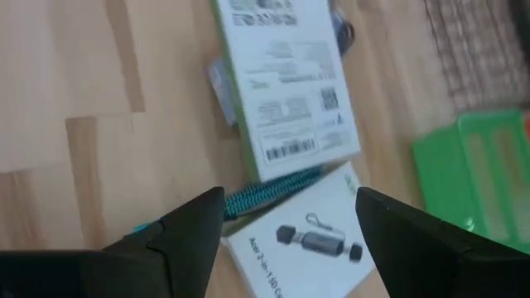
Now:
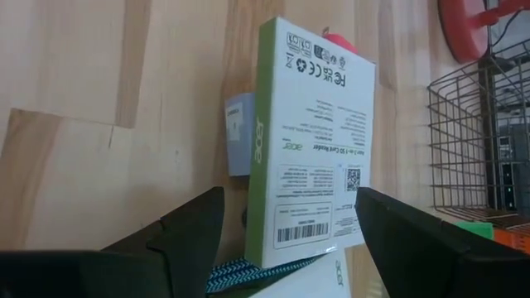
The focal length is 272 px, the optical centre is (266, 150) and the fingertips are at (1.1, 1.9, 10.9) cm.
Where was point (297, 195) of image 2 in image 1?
[276, 122]
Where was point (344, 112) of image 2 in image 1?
[303, 46]
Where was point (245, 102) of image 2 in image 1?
[218, 64]
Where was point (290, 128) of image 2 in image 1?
[253, 72]
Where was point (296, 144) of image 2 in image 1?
[262, 83]
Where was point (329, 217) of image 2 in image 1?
[313, 135]
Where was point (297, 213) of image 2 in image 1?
[281, 136]
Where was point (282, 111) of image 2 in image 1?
[242, 60]
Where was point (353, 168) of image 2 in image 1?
[326, 90]
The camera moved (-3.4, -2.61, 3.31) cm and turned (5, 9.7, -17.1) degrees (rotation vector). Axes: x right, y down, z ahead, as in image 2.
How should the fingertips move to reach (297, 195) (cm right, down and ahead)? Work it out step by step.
Match in image 1: (276, 122)
Lens distortion: small
Without the rotation = (276, 122) rotated by (-5, -9.7, 17.1) degrees = (235, 143)
Disparity in x = 235 - 297 = -62 px
Pixels from centre = 235 - 266 = -31 px
Depth = (focal length * move right - pixels from centre * move ahead) / disparity = (272 * (-3.4) - (-31) * 3.31) / (-62) = (-924.8 - (-102.61)) / (-62) = -822.19 / (-62) = 13.3 cm
Right of the camera = (x - centre x) * depth / focal length = (297 - 266) * 13.3 / 272 = 1.5 cm
Down from the camera = (y - centre y) * depth / focal length = (195 - 150) * 13.3 / 272 = 2.2 cm
From the fingertips = (right, down, depth) - fingertips = (1.5, 2.2, 13.3) - (1.1, 1.9, 10.9) = (0.4, 0.3, 2.4) cm
Between the fingers? no
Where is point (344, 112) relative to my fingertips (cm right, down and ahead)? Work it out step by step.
Match in image 1: (303, 46)
Lens distortion: small
Without the rotation = (303, 46) rotated by (-5, -9.7, 17.1) degrees = (281, 82)
Disparity in x = 281 - 344 = -63 px
Pixels from centre = 281 - 266 = 15 px
Depth = (focal length * move right - pixels from centre * move ahead) / disparity = (272 * (-3.4) - 15 * 3.31) / (-63) = (-924.8 - 49.65) / (-63) = -974.45 / (-63) = 15.5 cm
Right of the camera = (x - centre x) * depth / focal length = (344 - 266) * 15.5 / 272 = 4.4 cm
Down from the camera = (y - centre y) * depth / focal length = (112 - 150) * 15.5 / 272 = -2.2 cm
From the fingertips = (right, down, depth) - fingertips = (4.4, -2.2, 15.5) - (1.1, 1.9, 10.9) = (3.3, -4.1, 4.6) cm
Between the fingers? no
